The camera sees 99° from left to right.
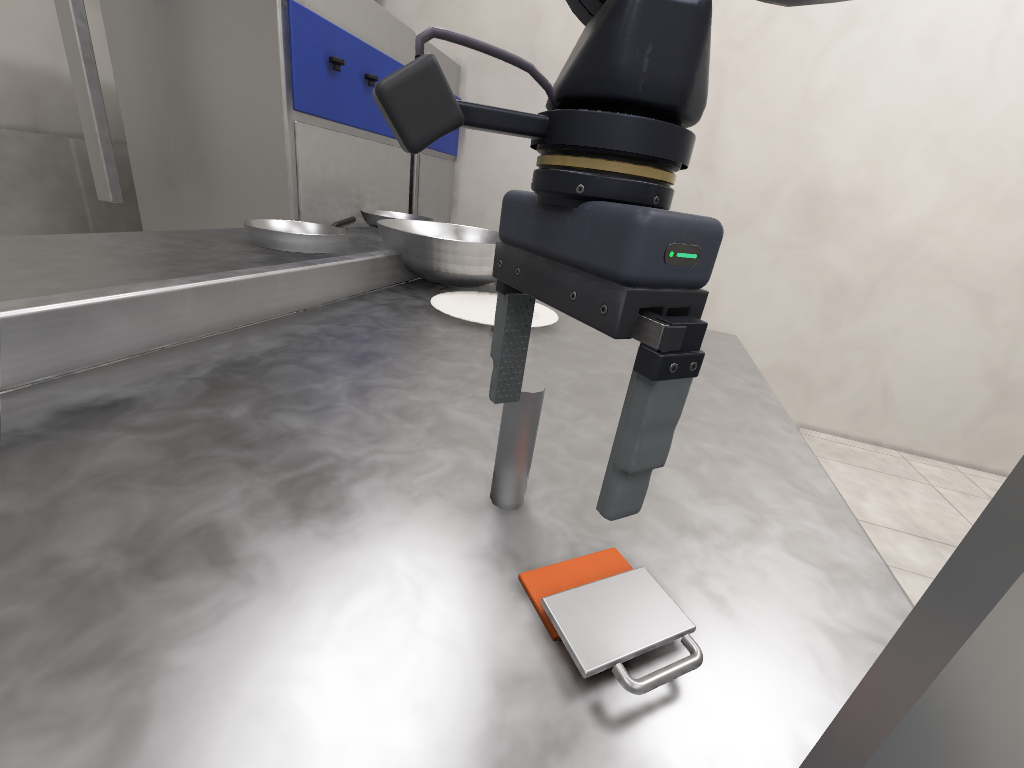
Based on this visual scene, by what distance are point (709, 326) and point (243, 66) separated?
2.735 meters

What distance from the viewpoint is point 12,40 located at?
206.7 centimetres

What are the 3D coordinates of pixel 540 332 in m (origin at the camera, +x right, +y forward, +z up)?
(0.066, 1.014, 0.119)

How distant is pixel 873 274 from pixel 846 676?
299.2 cm

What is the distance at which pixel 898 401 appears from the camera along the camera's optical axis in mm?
2708

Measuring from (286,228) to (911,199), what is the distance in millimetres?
3099

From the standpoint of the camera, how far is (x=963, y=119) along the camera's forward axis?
2192 mm

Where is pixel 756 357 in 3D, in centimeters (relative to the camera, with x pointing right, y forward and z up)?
(159.9, 286.1, 17.3)

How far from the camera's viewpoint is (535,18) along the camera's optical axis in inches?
101.31

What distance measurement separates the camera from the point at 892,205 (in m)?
2.390

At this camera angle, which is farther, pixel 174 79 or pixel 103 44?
pixel 103 44

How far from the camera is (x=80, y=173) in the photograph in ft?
7.880

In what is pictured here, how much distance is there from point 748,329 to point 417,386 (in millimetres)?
2747

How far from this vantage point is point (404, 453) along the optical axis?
49.8 cm

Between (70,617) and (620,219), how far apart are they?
1.325ft

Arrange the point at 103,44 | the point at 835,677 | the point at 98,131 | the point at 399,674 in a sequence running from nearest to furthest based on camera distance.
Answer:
the point at 399,674 < the point at 835,677 < the point at 98,131 < the point at 103,44

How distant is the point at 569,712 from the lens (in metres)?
0.271

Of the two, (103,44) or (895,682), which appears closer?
(895,682)

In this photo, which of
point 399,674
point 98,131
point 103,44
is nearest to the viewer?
point 399,674

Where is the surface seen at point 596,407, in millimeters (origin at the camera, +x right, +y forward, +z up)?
(132, 683, -37)

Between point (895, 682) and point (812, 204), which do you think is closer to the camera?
point (895, 682)

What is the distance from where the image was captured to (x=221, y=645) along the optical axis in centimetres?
27.8

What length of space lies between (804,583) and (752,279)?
2.745 metres
